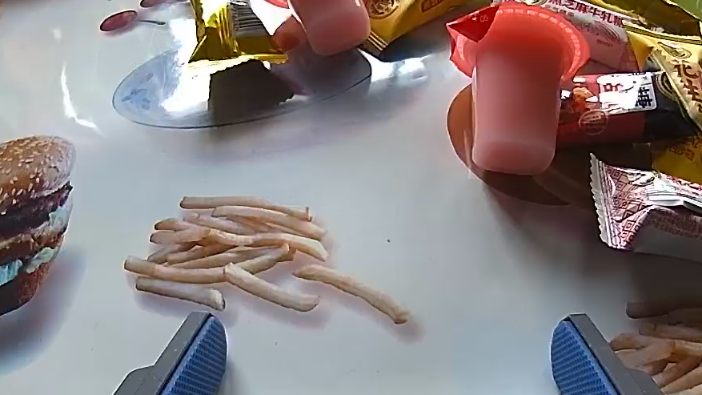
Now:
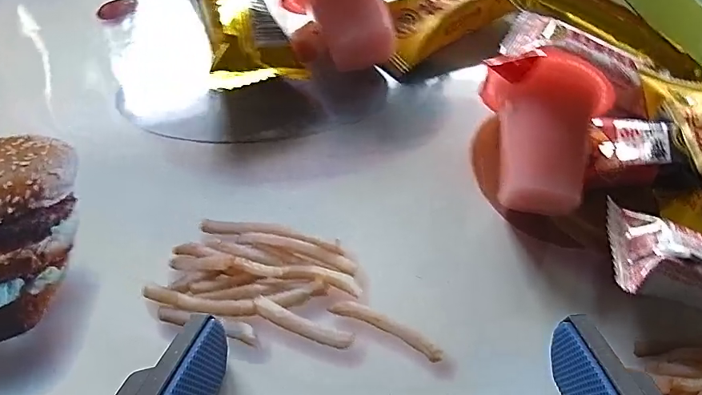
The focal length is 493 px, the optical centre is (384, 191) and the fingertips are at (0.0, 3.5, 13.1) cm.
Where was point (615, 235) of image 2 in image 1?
[600, 191]
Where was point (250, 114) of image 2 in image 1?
[232, 100]
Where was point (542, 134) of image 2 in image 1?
[509, 90]
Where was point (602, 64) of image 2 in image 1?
[582, 22]
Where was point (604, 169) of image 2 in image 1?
[586, 123]
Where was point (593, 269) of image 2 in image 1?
[578, 226]
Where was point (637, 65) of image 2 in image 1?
[624, 22]
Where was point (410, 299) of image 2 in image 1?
[378, 262]
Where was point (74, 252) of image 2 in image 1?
[67, 233]
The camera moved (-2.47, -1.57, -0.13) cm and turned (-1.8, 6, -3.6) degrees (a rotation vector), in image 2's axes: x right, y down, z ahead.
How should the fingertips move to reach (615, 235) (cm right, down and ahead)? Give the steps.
Same point in image 1: (600, 191)
Lens distortion: too large to triangulate
Depth by eye ≈ 14.4 cm
Right of the camera ≈ 7.4 cm
Down from the camera ≈ 1.4 cm
From the fingertips = (right, down, depth) - fingertips = (7.4, 1.4, 14.4) - (0.0, 3.5, 13.1) = (7.4, -2.1, 1.3) cm
Would closing now pinch that exact spot? no
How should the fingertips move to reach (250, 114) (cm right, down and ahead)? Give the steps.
Same point in image 1: (232, 100)
Lens distortion: small
Corrected for the turn = (232, 100) rotated by (1.8, -6, 3.6) degrees = (179, 69)
Shift in x = 179 - 250 = -71 px
Pixels from centre = 179 - 384 = -205 px
Depth = (focal length · move right - pixels from centre · move ahead) / shift = (493 · (-2.47) - (-205) · (-0.13)) / (-71) = (-1217.71 - 26.65) / (-71) = -1244.36 / (-71) = 17.5 cm
Right of the camera ≈ -5.0 cm
Down from the camera ≈ -2.8 cm
From the fingertips = (right, down, depth) - fingertips = (-5.0, -2.8, 17.5) - (0.0, 3.5, 13.1) = (-5.0, -6.3, 4.4) cm
Would closing now pinch that exact spot? no
